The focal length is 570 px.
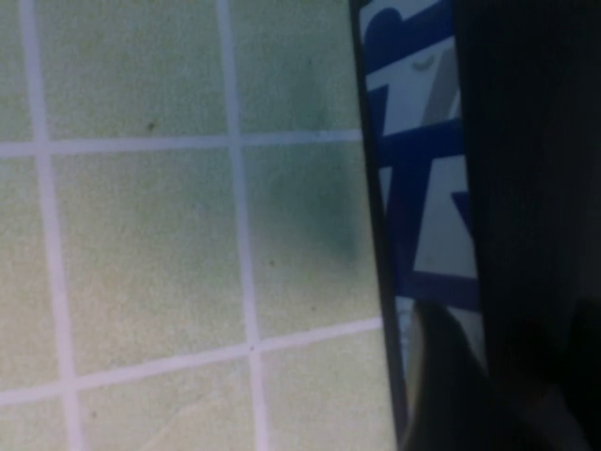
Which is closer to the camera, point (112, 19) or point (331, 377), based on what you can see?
point (112, 19)

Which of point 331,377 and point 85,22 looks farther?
point 331,377

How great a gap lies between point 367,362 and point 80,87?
0.304 feet

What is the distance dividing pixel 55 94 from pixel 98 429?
70mm

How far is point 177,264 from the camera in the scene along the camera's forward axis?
0.126m

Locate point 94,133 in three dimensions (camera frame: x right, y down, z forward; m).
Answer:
(-0.042, -0.022, 0.119)

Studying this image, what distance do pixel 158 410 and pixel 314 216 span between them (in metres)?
0.057

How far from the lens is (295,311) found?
5.42 inches

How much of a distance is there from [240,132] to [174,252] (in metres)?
0.031

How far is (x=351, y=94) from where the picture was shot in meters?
0.142

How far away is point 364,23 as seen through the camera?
5.41 inches

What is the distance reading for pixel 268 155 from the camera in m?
0.134

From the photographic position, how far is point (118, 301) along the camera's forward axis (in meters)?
0.122

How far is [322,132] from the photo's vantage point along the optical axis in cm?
13.9

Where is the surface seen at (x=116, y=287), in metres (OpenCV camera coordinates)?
(-0.039, 0.011, 0.121)

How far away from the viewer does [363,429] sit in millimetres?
146

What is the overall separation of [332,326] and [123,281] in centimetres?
5.2

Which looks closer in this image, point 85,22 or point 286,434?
point 85,22

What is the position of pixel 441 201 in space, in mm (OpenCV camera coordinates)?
(30, -8, 122)

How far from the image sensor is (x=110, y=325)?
0.121m

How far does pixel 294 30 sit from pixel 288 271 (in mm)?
57
